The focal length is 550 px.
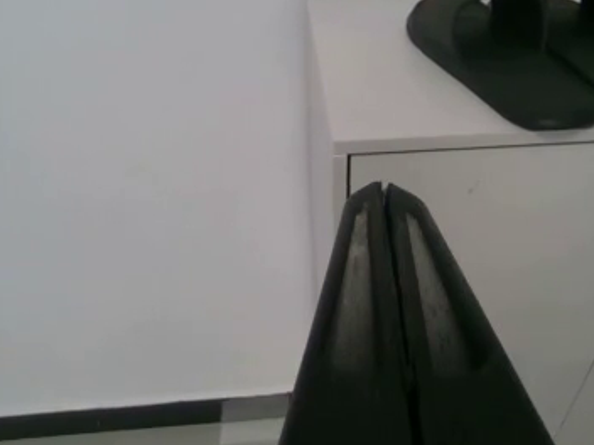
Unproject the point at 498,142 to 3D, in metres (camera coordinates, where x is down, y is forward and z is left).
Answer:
(-0.038, 0.254, -0.095)

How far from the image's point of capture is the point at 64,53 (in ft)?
1.446

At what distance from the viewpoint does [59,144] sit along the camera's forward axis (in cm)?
48.9

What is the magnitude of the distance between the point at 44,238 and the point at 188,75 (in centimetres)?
22.5

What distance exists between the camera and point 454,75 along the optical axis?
0.292 metres

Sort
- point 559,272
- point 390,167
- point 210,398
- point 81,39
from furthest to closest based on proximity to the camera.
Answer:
point 210,398 > point 81,39 > point 559,272 > point 390,167

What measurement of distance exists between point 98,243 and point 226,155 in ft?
0.535

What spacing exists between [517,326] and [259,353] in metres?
0.389

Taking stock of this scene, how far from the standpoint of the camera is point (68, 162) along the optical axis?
1.638ft

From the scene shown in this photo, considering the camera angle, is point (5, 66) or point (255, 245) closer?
point (5, 66)

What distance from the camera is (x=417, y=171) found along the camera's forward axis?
25.9cm

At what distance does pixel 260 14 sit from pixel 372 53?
0.142m

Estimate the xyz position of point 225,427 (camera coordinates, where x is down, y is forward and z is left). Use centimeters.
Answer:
(27.4, 74.6, 9.5)

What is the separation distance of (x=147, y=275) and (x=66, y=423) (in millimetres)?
284

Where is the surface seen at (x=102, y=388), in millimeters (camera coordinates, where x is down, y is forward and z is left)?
(205, 700, 240)

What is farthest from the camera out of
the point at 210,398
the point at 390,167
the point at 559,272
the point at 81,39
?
the point at 210,398

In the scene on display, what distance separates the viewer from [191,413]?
73.5 cm

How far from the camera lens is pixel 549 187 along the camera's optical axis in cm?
27.4

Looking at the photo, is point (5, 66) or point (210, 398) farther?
point (210, 398)

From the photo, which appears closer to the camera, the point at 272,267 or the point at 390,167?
the point at 390,167

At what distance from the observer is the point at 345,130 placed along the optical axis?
25.1cm

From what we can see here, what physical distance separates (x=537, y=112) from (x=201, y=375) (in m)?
0.559

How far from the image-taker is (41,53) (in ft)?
1.444
